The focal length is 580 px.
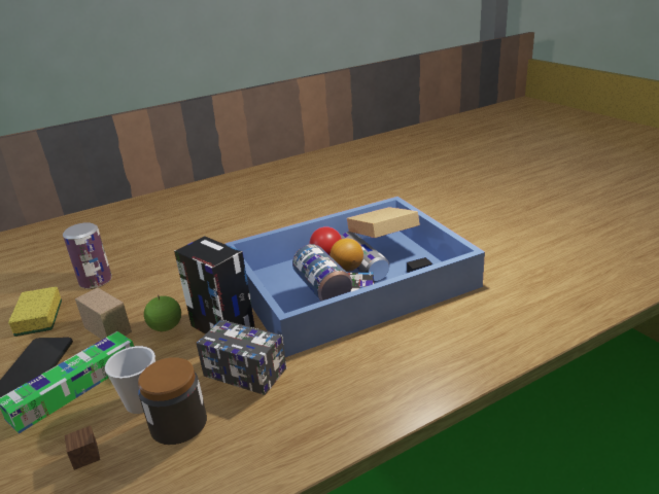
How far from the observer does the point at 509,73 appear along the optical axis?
2.116 m

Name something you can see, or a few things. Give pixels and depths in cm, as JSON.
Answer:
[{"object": "can", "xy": [88, 255], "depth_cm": 114.3}, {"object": "box", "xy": [214, 284], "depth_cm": 92.3}, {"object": "cup", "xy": [129, 366], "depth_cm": 87.7}, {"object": "sponge", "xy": [35, 311], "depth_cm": 106.0}]

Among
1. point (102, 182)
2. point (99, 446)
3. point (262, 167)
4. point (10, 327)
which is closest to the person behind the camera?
point (99, 446)

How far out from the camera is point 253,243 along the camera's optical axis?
1.166 metres

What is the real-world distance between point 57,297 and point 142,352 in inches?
13.96

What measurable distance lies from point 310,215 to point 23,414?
768mm

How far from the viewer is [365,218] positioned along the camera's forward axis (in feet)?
3.803

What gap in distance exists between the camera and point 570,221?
4.231ft

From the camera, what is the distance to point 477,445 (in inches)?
65.95

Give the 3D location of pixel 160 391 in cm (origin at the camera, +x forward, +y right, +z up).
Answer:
(75.5, -22.0, -18.8)

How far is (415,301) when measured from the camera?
1.025 m

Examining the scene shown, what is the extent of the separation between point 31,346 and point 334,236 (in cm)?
57.9

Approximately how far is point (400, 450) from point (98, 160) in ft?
3.672

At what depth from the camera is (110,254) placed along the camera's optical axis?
1.307 metres

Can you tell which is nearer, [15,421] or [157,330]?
[15,421]

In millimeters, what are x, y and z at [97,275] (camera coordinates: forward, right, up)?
(1168, -467, -57)

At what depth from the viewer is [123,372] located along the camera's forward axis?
0.871m

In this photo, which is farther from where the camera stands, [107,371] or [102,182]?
[102,182]
